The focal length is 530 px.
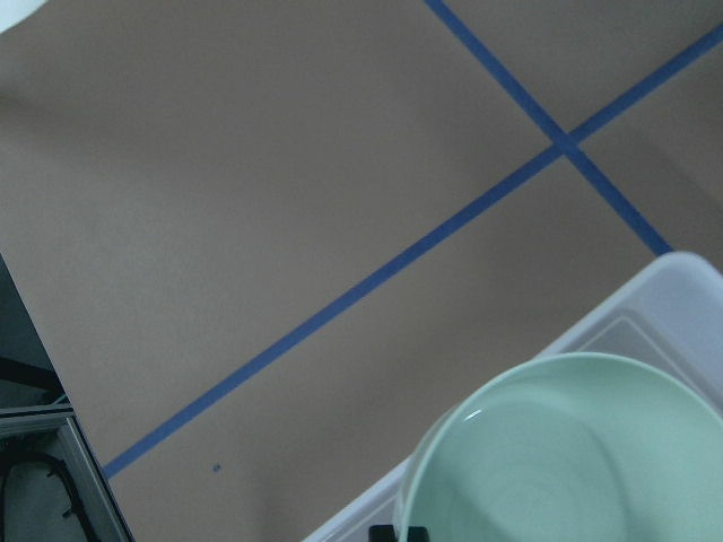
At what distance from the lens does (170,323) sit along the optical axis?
0.389m

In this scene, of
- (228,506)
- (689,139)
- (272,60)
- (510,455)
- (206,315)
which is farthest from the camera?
(272,60)

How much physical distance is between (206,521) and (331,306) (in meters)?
0.168

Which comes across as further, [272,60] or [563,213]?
[272,60]

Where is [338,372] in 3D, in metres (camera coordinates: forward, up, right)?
(0.353, -0.066, -0.016)

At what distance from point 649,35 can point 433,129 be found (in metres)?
0.152

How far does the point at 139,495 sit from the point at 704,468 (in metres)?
0.345

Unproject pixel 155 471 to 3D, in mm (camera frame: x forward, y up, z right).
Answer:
(371, -140, -146)

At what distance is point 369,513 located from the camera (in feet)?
1.078

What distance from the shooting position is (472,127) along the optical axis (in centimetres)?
36.2

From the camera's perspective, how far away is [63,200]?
43.1 cm

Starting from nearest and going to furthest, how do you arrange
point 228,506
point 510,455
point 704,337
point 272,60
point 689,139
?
point 510,455 → point 704,337 → point 689,139 → point 228,506 → point 272,60

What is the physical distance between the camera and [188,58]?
0.428m

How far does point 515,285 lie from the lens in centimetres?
33.6

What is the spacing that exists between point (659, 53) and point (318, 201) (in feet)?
0.808

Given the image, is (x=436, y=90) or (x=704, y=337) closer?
(x=704, y=337)

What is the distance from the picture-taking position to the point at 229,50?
16.53 inches

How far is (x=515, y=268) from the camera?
338mm

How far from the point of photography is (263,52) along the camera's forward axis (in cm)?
41.2

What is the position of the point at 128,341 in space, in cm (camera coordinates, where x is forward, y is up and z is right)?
(39.4, -5.1, -17.6)

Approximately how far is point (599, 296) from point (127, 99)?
1.283 ft

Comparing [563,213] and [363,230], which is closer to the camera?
[563,213]

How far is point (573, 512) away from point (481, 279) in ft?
0.521
